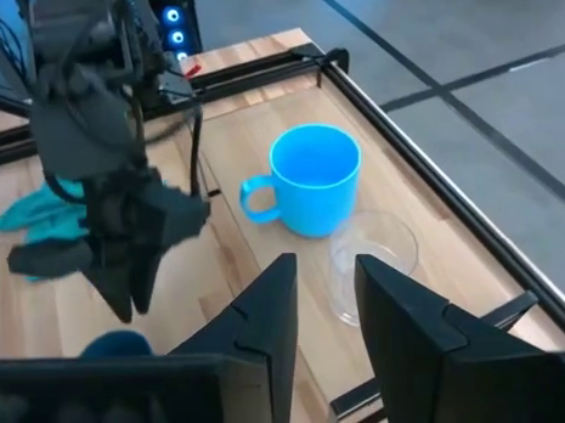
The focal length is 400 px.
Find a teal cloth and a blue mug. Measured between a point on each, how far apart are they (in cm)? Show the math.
Teal cloth: at (41, 214), depth ≈ 62.1 cm
Blue mug: at (315, 151), depth ≈ 41.9 cm
Gap across the image ≈ 42.8 cm
Depth gap = 62.1 − 41.9 = 20.2 cm
Distance = √(gap across the image² + depth gap²) = √(42.8² + 20.2²) = 47.3 cm
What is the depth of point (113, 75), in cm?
30.1
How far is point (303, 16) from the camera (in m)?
2.88
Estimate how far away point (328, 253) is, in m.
0.41
